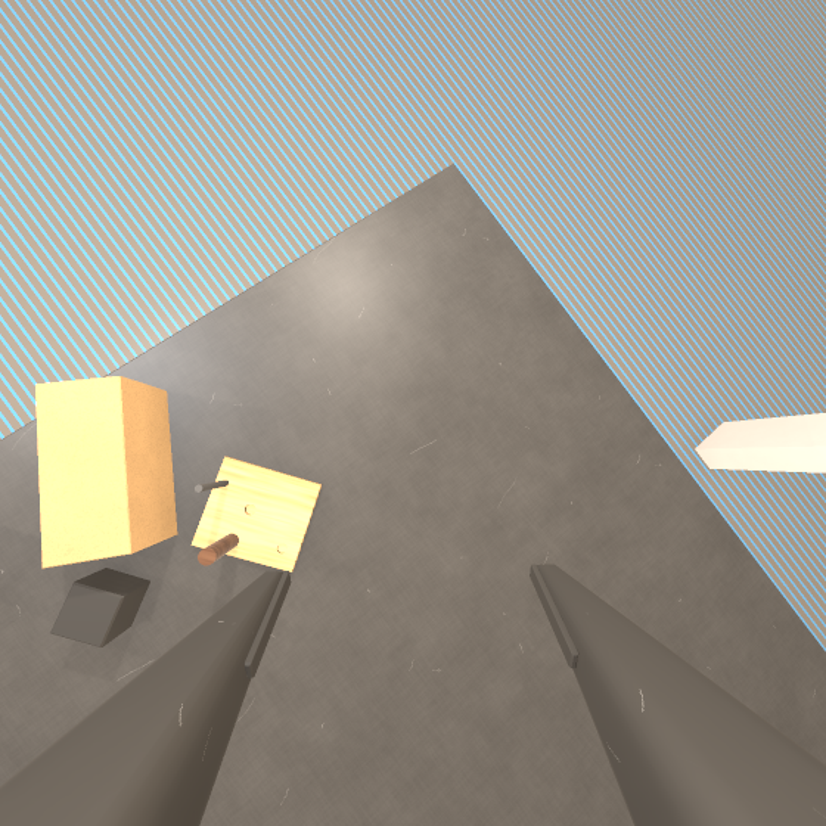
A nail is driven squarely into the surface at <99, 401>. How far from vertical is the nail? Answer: 0°.
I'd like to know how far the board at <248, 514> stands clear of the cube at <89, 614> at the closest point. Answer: 2 in.
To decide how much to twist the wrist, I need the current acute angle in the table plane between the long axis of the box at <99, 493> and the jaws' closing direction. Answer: 83°.
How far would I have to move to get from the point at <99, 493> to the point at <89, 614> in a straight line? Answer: 4 in.
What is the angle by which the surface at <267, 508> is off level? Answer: 0°.
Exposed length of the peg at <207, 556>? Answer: 2 in.
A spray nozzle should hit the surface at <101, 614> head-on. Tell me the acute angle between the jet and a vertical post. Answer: 0°.
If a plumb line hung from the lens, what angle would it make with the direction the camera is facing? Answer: 10°.
